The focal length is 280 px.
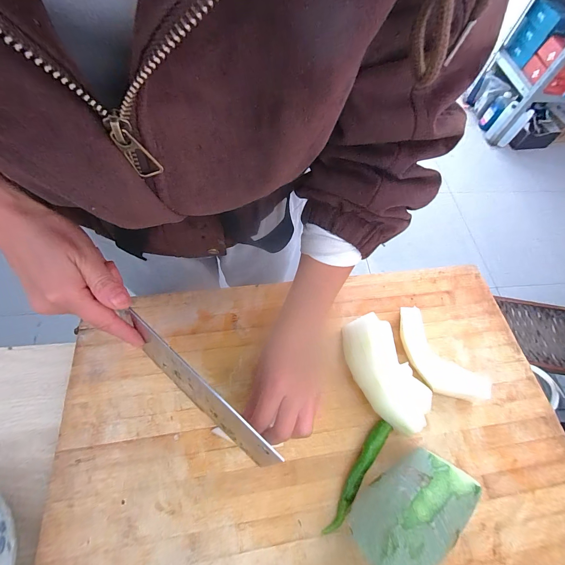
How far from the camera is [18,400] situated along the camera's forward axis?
1.073ft

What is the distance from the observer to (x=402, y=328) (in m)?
0.357

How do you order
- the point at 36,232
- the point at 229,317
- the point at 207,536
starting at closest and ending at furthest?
1. the point at 36,232
2. the point at 207,536
3. the point at 229,317

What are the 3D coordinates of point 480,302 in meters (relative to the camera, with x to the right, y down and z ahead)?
(0.280, 0.028, 0.400)

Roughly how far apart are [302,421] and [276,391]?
39 mm

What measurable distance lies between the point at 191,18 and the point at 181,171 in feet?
0.259

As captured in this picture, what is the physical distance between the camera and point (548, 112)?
161.0 centimetres

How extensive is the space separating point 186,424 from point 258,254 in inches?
10.18

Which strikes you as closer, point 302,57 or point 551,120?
point 302,57

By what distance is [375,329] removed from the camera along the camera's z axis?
1.087 feet

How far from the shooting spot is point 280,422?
0.835 ft

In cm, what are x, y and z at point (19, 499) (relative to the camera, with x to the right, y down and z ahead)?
(-26.4, 21.8, 28.3)

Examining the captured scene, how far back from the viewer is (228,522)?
10.82 inches

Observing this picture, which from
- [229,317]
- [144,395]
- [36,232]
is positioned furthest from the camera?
[229,317]

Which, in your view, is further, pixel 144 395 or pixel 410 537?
pixel 144 395

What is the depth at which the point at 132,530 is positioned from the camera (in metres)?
0.266

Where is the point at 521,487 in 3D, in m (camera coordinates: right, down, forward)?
(0.258, 0.221, 0.304)

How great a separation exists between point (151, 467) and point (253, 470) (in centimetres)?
10.5

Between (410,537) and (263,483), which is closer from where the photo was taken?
(410,537)

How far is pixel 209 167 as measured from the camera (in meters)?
0.170

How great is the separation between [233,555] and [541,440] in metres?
0.356

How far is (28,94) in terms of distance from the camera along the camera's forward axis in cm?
10.5

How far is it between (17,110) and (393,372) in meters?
0.350
